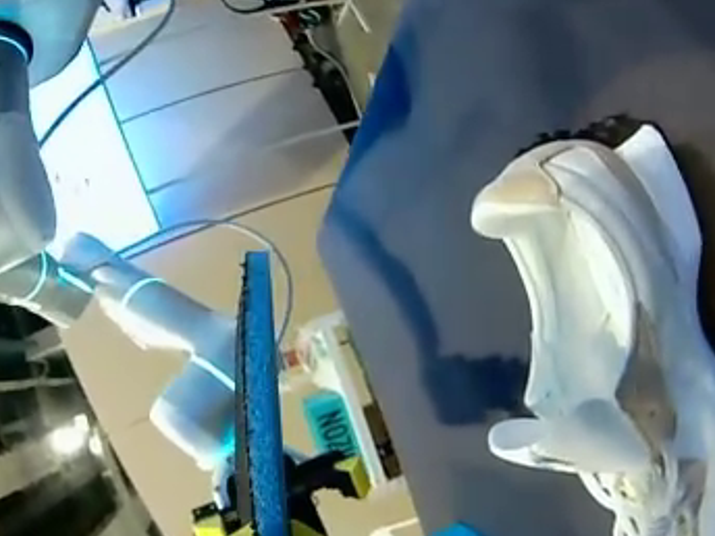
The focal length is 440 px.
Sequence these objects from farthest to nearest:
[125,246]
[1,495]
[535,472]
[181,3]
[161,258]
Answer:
[1,495], [181,3], [161,258], [125,246], [535,472]

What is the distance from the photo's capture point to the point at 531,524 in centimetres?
45.0

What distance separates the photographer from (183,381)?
0.469 metres

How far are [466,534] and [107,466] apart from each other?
6720 millimetres

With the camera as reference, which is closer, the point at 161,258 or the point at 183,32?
the point at 161,258

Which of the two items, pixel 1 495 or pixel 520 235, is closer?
pixel 520 235

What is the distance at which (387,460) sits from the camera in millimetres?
1731

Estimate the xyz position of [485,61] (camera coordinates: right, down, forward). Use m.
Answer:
(0.108, -0.170, 0.320)

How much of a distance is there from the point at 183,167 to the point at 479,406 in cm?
209.8

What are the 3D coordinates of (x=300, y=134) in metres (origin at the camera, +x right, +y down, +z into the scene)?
(-0.295, -0.764, 2.393)

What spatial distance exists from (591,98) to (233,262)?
204.8 centimetres

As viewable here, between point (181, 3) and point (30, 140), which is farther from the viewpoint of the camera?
point (181, 3)

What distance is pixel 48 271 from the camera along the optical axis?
510 mm

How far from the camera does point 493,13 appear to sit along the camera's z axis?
11.18 inches

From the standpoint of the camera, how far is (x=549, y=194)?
0.185m

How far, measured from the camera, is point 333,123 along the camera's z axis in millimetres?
2459

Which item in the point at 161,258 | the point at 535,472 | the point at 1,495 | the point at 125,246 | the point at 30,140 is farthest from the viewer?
the point at 1,495

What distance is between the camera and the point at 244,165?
7.181 feet

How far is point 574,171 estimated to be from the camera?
0.620 feet

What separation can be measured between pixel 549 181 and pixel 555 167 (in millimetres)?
12

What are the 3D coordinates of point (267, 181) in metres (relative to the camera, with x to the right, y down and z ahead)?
(-0.451, -0.455, 2.220)

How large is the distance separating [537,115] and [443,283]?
272mm

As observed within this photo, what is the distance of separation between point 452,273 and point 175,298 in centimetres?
36.3
